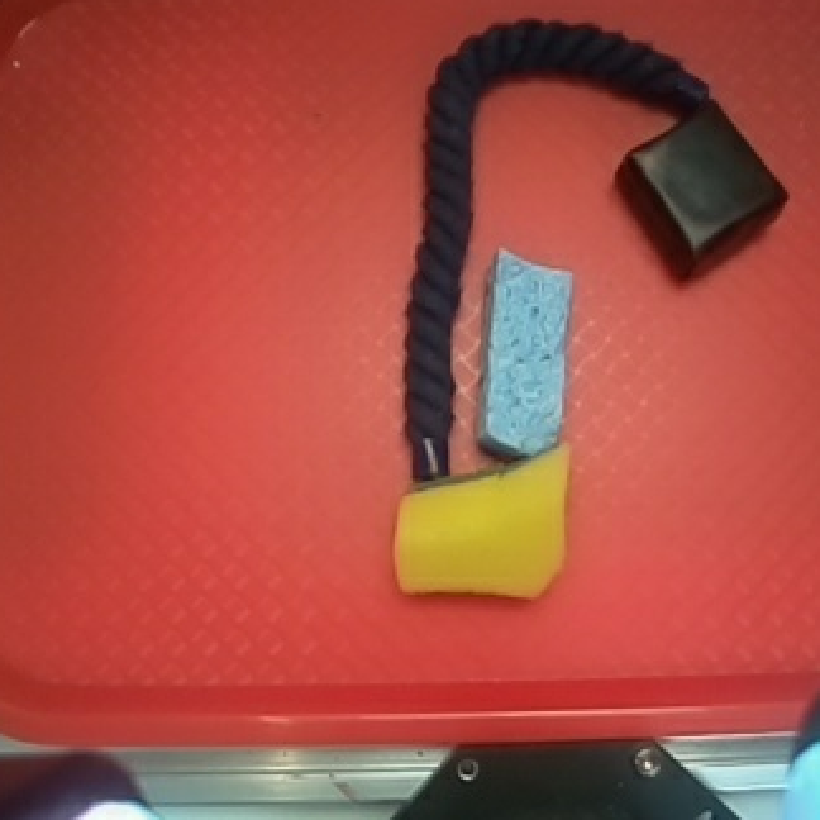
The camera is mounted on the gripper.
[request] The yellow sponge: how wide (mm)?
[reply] 58
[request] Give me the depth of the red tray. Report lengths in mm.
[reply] 303
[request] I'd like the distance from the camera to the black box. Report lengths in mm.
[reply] 293
